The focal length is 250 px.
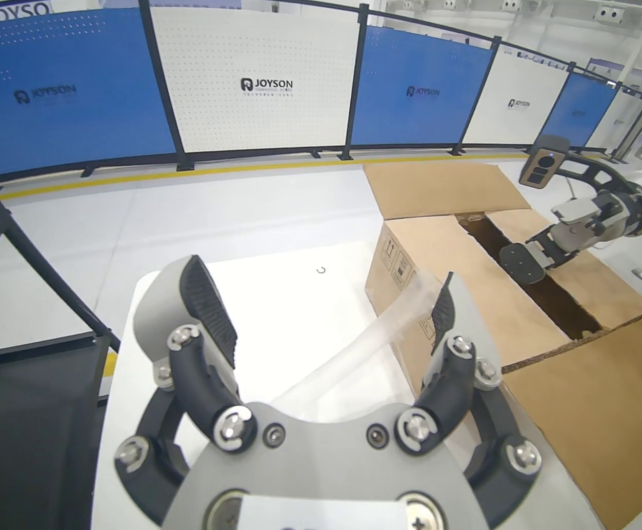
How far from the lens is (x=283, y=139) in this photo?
2192mm

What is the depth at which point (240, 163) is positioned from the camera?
7.240 feet

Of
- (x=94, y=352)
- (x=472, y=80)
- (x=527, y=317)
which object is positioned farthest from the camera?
(x=472, y=80)

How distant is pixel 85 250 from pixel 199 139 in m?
1.208

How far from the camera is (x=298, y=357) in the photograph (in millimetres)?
371

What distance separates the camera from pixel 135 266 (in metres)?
1.274

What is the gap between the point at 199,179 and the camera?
6.440 feet

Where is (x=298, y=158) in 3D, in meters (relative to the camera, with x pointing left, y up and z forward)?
(0.214, 1.028, 2.355)

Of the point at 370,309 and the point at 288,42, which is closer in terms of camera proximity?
the point at 370,309

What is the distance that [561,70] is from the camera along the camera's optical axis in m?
2.473

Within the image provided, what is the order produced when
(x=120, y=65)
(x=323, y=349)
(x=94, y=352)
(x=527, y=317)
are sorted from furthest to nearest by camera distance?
(x=120, y=65) > (x=94, y=352) > (x=323, y=349) > (x=527, y=317)

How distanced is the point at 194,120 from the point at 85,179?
97.3cm

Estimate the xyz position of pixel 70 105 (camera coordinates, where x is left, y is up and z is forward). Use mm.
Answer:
(1725, 1093, 1549)

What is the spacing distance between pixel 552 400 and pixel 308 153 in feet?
8.229

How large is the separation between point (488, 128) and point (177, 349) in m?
3.775

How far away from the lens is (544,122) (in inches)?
116.25

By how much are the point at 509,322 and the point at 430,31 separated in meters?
2.751

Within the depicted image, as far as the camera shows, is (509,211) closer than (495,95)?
Yes

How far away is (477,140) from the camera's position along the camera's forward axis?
2847 mm

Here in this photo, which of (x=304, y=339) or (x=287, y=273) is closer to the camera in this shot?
(x=304, y=339)

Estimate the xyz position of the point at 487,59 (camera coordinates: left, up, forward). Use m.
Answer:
(-1.624, 2.020, 2.187)

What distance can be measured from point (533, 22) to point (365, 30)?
7.821ft

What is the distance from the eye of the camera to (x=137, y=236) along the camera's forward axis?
1.440 metres
